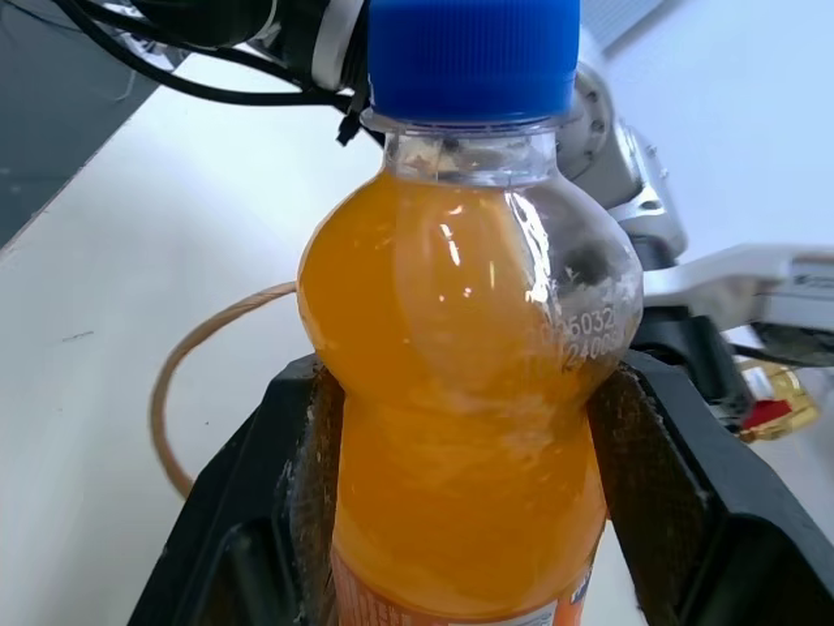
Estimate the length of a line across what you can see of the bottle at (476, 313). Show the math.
True size ≈ 5.4 cm
Endpoints: (301, 313), (640, 313)
Size in the image = 640 - 301 = 339 px
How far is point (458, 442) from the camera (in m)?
0.081
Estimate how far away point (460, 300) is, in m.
0.071
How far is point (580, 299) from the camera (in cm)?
7.5
